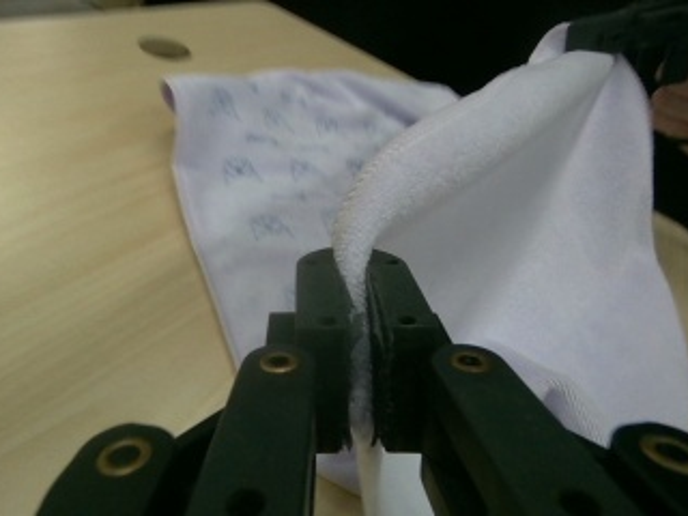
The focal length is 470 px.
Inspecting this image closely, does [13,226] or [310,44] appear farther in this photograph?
[310,44]

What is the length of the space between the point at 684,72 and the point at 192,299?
1.165 ft

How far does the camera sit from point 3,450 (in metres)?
0.159

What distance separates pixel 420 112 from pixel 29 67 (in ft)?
1.204

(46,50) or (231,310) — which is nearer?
(231,310)

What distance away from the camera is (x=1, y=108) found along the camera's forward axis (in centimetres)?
29.0

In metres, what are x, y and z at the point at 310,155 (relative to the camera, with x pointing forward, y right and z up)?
(0.374, -0.028, 0.082)

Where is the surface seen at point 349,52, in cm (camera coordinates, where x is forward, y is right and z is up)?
(58.9, 0.6, 25.9)

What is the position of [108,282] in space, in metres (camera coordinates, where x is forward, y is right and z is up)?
(0.225, -0.119, -0.013)

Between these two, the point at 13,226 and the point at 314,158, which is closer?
the point at 13,226

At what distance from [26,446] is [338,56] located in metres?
0.524

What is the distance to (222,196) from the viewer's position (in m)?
0.302

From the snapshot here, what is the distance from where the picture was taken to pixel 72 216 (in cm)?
24.7

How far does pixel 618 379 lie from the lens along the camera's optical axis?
276 mm

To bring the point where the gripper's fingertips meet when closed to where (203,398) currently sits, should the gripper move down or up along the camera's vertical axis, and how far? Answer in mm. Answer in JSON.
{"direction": "down", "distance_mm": 56}

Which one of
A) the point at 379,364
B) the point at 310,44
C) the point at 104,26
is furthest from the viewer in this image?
the point at 310,44

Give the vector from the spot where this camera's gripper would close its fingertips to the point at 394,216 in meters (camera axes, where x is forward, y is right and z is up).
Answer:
(0.029, 0.015, 0.019)

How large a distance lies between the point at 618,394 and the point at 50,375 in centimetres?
29.0

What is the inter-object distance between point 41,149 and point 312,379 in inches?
11.52

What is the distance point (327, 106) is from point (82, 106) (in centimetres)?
21.4

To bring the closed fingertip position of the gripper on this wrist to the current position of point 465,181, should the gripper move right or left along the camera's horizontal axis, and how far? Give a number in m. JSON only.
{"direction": "right", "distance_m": 0.044}

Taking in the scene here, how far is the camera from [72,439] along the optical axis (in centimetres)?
17.0

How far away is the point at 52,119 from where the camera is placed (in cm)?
30.0

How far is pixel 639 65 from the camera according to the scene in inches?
13.40

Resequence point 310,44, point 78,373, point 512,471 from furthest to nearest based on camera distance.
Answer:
point 310,44 → point 78,373 → point 512,471

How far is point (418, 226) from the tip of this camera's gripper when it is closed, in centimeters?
5.9

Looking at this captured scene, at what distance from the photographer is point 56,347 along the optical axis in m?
0.192
